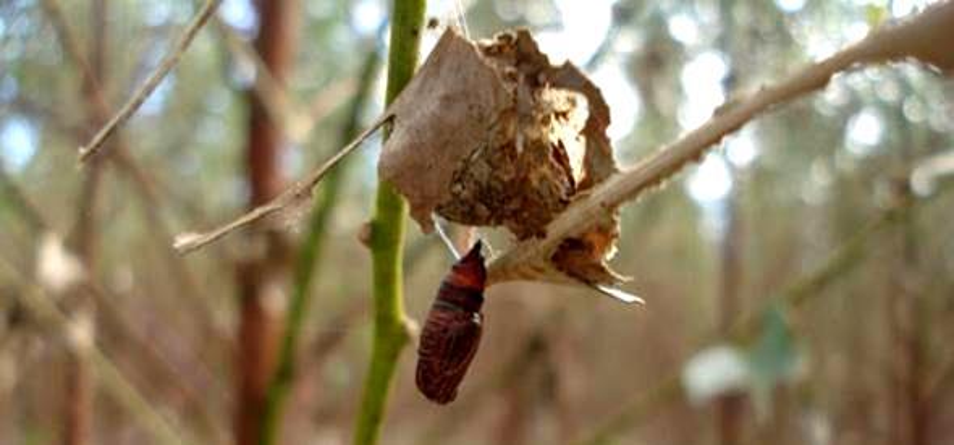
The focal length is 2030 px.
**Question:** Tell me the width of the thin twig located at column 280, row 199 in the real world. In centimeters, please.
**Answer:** 0.2 centimeters

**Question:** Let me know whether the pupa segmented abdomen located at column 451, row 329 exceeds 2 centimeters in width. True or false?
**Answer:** False

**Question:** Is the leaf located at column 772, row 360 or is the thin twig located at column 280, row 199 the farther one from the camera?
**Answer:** The leaf

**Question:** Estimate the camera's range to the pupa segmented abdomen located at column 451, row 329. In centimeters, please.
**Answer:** 31.0 centimeters

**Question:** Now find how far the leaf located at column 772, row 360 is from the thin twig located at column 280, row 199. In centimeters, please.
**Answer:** 30.0 centimeters

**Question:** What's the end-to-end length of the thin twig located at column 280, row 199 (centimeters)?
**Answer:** 3.6 centimeters

